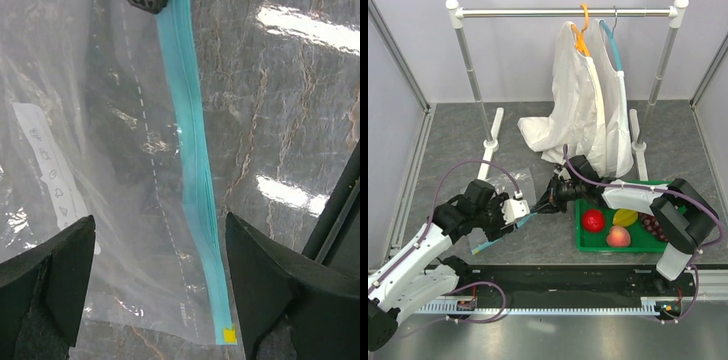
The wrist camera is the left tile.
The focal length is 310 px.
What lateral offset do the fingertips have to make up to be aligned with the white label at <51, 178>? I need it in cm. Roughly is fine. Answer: left by 9 cm
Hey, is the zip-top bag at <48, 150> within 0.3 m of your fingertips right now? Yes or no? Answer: yes
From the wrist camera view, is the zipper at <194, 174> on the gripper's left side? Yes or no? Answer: no
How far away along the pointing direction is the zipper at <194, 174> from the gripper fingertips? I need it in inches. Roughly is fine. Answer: 3 in
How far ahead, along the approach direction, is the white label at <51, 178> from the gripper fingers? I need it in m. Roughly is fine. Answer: 0.09 m
